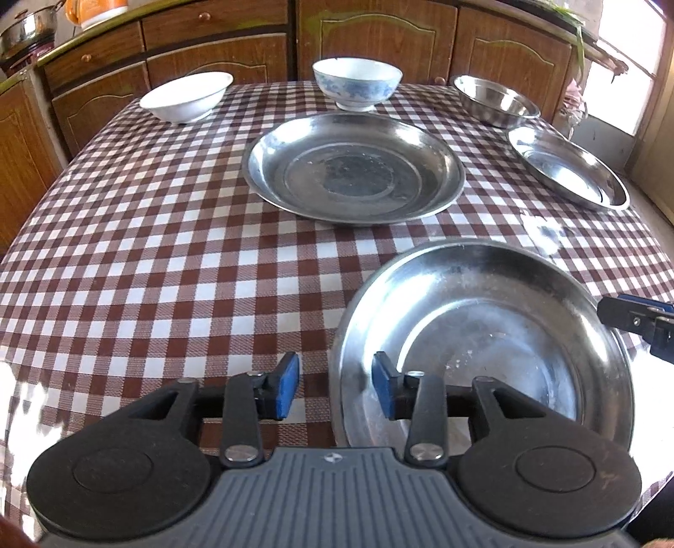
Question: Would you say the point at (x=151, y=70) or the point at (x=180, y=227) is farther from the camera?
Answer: point at (x=151, y=70)

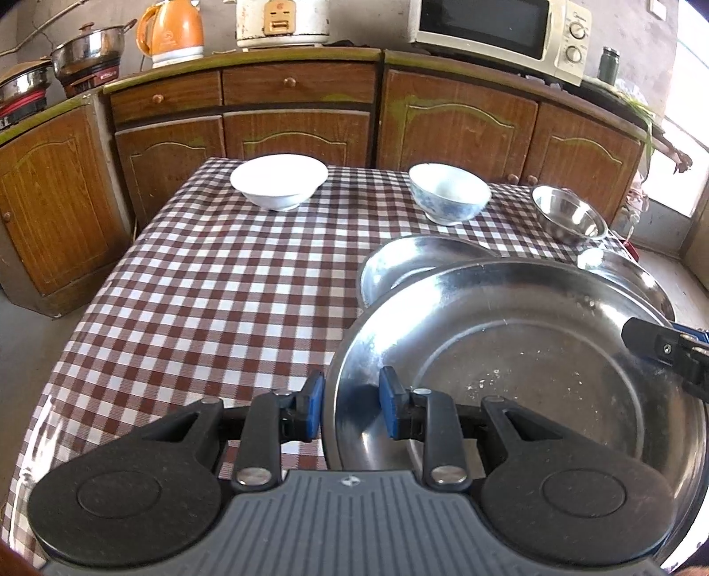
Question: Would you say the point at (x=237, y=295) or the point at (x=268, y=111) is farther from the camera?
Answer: point at (x=268, y=111)

